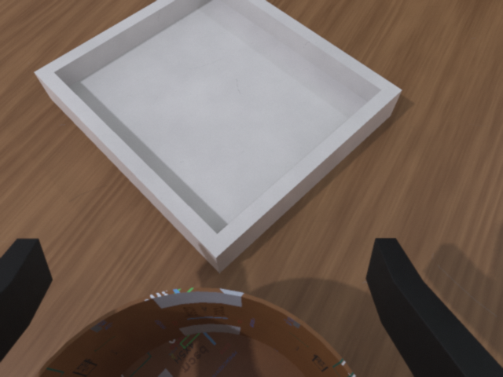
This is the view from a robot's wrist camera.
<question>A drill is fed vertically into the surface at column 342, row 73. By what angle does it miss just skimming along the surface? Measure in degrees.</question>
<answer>~0°.</answer>
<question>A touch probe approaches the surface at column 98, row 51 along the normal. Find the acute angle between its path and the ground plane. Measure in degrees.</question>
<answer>~1°.</answer>
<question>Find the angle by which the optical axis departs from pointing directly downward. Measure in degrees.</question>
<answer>~29°.</answer>
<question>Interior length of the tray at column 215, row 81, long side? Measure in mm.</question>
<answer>~151 millimeters.</answer>
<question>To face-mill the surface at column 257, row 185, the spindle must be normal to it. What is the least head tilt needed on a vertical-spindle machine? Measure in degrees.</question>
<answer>~0°.</answer>
